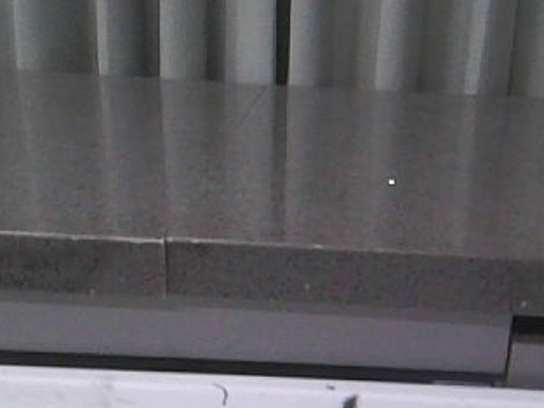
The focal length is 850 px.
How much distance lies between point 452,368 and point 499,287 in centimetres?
7.2

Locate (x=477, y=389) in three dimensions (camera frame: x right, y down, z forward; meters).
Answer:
(0.138, 0.125, 0.561)

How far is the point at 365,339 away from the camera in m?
0.568

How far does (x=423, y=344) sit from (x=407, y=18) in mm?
651

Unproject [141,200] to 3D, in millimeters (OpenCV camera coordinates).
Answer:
(-94, -2, 624)

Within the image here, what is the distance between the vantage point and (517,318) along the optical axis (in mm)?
560

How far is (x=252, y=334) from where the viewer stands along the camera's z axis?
1.876 ft

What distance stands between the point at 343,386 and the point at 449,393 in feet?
0.233

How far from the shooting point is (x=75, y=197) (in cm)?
62.4

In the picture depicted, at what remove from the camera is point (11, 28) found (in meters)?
1.175

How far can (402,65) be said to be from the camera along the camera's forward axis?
1.135m

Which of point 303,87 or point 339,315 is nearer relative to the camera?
point 339,315

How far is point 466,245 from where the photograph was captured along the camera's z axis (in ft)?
1.805

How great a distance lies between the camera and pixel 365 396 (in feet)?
1.815

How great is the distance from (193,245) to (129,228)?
0.049 meters

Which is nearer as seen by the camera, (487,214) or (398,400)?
(398,400)

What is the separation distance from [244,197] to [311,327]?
0.125m

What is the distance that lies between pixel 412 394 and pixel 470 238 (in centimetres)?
11.1

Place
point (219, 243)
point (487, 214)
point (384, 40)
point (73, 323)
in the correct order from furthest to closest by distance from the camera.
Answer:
1. point (384, 40)
2. point (487, 214)
3. point (73, 323)
4. point (219, 243)

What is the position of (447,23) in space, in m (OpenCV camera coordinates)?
(0.233, -0.238, 1.143)

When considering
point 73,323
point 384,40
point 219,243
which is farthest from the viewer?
point 384,40

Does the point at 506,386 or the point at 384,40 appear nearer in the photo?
the point at 506,386

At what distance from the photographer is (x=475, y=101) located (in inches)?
42.76
